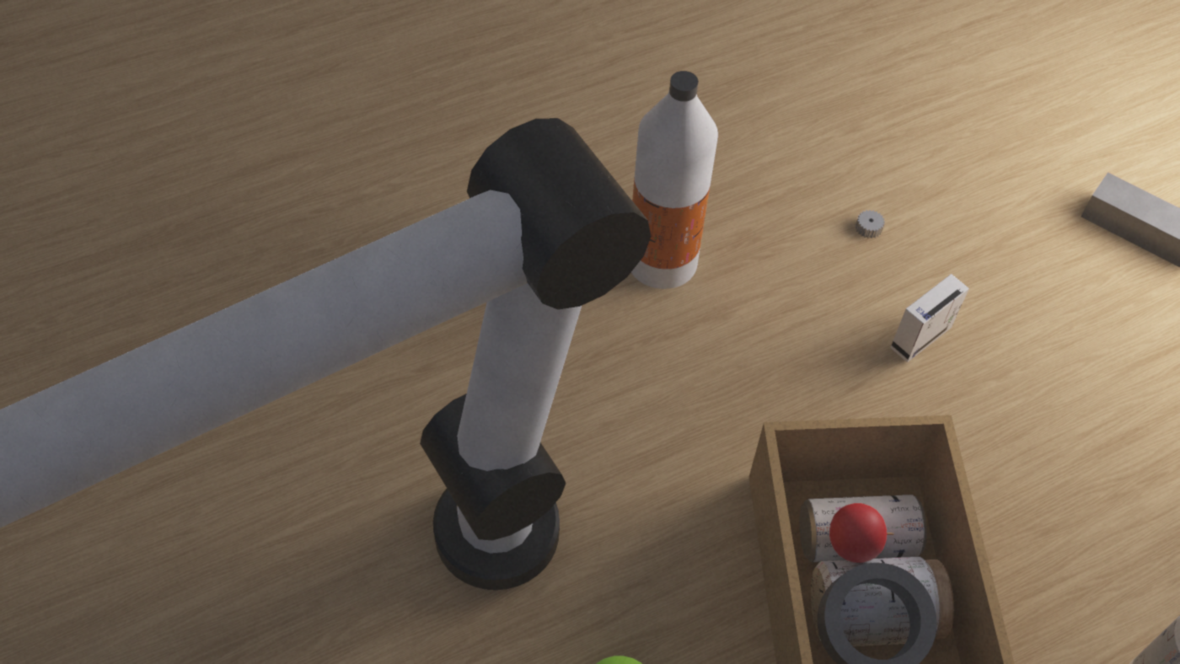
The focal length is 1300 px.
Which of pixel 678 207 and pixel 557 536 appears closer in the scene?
pixel 557 536

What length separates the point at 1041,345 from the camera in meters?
1.57

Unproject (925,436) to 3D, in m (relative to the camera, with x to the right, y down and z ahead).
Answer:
(0.358, 0.112, 1.385)

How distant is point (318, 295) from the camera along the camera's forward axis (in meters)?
0.95

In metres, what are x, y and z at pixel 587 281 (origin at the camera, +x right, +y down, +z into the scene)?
(-0.002, -0.039, 1.010)

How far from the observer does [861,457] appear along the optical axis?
141.5 centimetres

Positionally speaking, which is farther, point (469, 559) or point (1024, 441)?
point (1024, 441)

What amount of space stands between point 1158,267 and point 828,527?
625 mm

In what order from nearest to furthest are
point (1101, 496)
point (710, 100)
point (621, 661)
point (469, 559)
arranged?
point (621, 661)
point (469, 559)
point (1101, 496)
point (710, 100)

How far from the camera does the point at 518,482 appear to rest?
1.21 metres

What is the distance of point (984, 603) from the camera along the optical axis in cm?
126.3

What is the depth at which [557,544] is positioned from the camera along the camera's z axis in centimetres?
139.8

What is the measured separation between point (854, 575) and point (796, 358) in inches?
14.44

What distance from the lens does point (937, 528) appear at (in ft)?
4.58

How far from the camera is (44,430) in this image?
91.9 centimetres

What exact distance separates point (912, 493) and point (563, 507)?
39.0 cm

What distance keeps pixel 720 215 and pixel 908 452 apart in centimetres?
42.3

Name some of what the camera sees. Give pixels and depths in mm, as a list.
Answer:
- bottle (673,182): 1438 mm
- gear (870,224): 1649 mm
